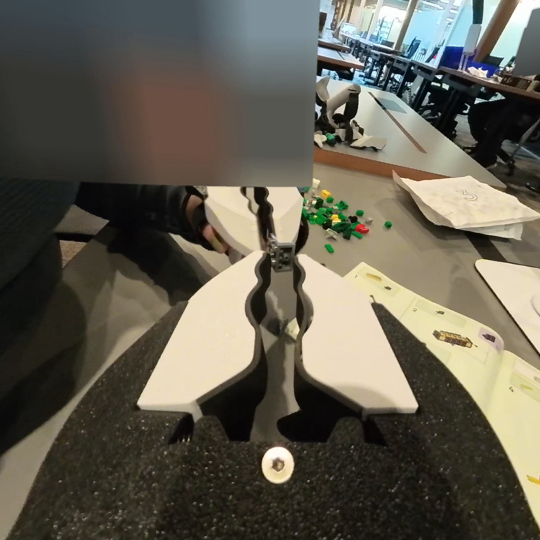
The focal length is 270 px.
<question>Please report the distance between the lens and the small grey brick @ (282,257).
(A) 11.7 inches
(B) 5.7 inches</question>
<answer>(B) 5.7 inches</answer>
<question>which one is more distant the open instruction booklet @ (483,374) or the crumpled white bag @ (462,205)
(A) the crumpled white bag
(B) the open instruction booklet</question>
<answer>(A) the crumpled white bag</answer>
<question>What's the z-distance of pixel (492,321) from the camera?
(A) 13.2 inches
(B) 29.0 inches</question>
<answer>(A) 13.2 inches</answer>
